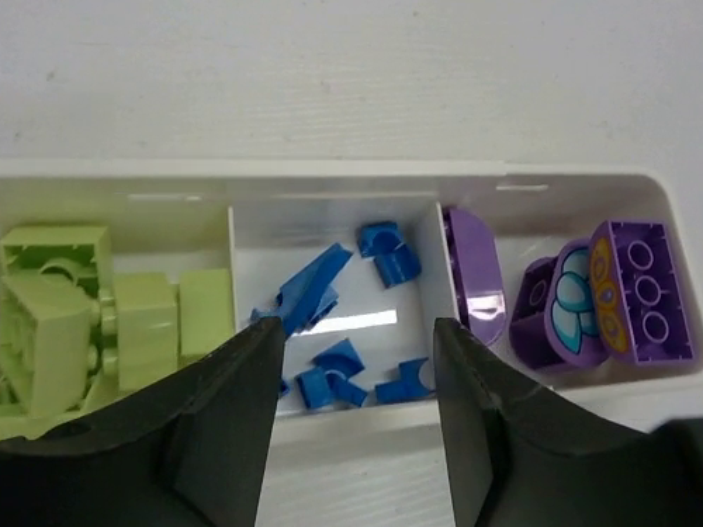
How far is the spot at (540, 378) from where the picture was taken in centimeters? Around 26.3 centimeters.
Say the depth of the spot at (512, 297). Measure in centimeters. Around 27.4 centimeters.
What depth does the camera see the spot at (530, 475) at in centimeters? Around 5.8 centimeters.
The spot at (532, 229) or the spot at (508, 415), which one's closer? The spot at (508, 415).
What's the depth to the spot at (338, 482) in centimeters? Around 23.2 centimeters.
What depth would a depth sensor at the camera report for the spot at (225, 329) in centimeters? Around 20.4 centimeters.
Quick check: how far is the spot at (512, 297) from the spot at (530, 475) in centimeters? Around 22.4 centimeters.
